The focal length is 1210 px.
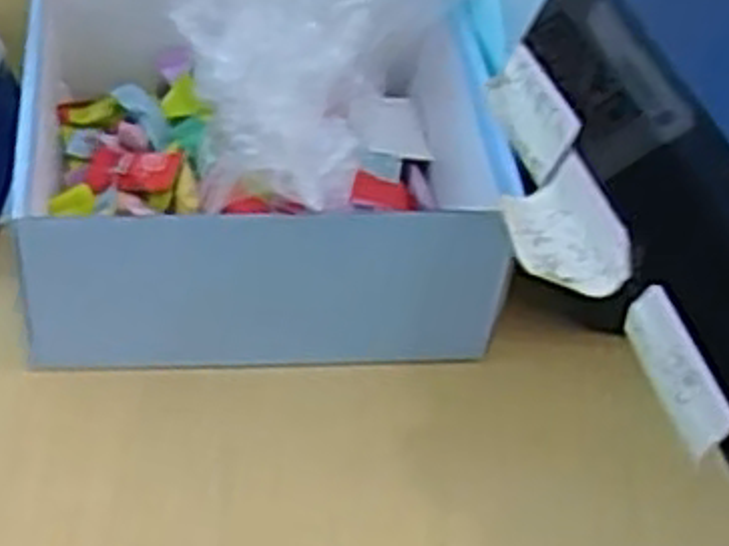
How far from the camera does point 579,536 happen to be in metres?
0.45

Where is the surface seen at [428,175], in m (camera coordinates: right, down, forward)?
(0.027, -0.043, 0.543)

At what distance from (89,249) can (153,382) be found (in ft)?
0.23

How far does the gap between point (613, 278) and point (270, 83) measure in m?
0.19

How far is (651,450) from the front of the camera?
0.47m

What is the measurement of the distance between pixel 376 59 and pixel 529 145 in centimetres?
19.7

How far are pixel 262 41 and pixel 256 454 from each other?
0.15 metres

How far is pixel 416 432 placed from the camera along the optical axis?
469 millimetres

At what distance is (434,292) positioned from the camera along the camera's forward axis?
453mm

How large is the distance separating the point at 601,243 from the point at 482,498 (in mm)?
180

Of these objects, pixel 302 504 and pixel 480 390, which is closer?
pixel 302 504

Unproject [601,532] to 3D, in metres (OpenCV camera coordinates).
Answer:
(0.084, 0.093, 0.446)

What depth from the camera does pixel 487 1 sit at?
505 millimetres

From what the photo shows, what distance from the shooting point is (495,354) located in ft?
1.62

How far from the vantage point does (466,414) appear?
0.48 meters

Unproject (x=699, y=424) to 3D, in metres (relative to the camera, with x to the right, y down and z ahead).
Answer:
(0.069, 0.032, 0.266)

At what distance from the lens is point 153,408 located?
0.46 m

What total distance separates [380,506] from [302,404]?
0.174 feet

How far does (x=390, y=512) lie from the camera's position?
1.455ft
